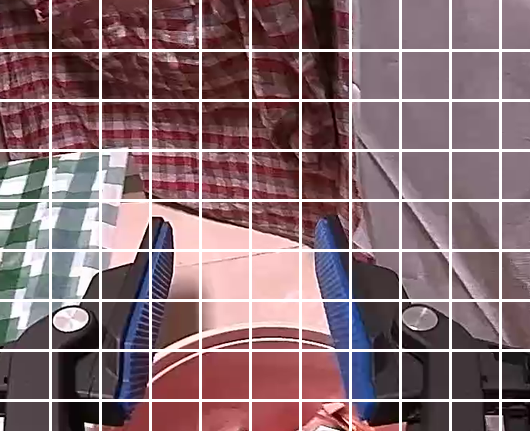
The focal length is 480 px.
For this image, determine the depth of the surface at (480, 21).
Looks like 19.7 cm.
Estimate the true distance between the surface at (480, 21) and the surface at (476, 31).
Roughly 0.7 cm in a straight line.
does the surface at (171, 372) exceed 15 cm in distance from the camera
yep
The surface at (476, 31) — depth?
I'd say 20.3 cm.
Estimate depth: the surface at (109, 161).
Somewhere near 49.6 cm.
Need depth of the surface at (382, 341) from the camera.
I'd say 8.4 cm.
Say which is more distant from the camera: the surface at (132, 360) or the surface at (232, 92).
I'd go with the surface at (232, 92).
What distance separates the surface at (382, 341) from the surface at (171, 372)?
The distance is about 31.3 cm.
